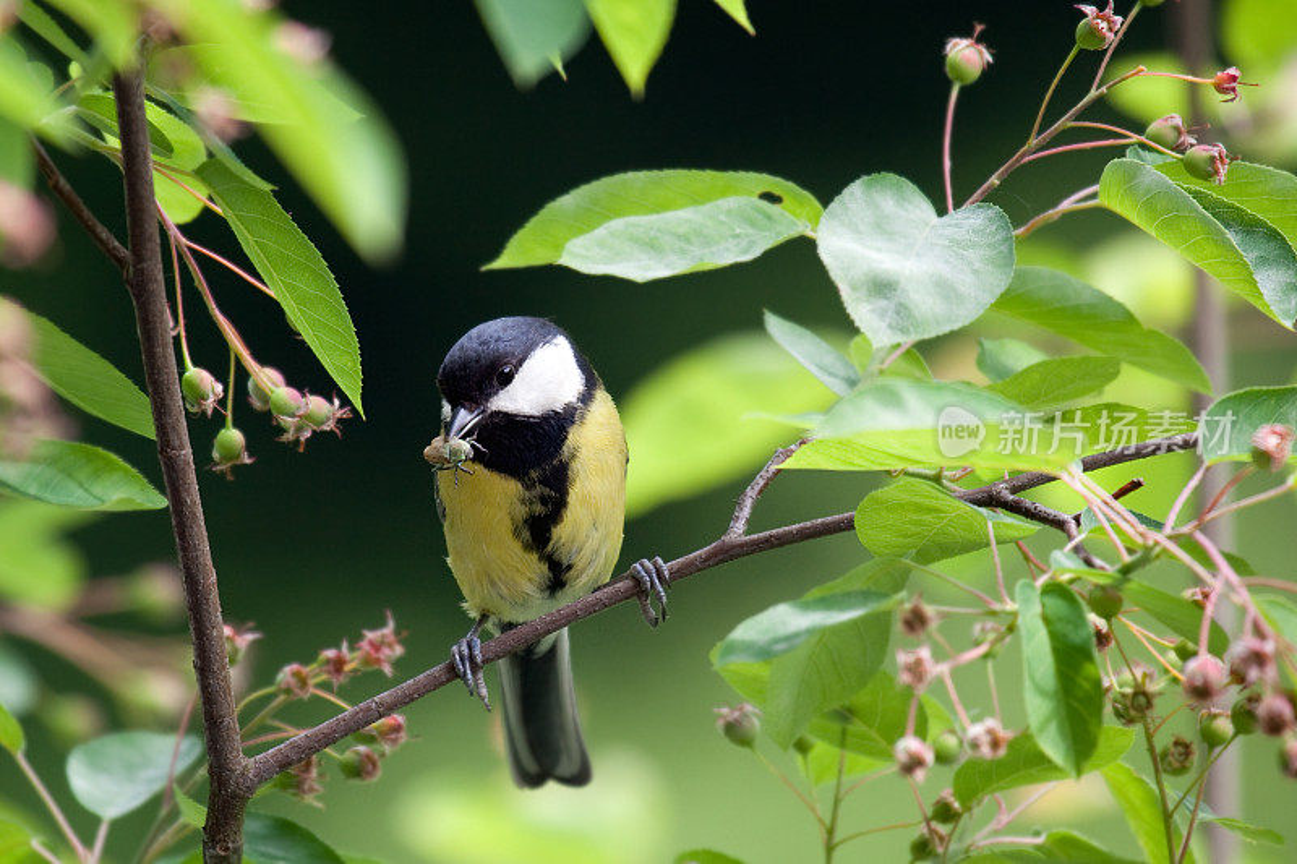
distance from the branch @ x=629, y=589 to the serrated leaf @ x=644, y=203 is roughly 10 cm
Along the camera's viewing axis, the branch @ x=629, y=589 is 56 cm out.
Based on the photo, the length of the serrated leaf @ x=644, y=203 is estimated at 8 cm.
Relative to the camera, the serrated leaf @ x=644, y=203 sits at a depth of 54 cm.
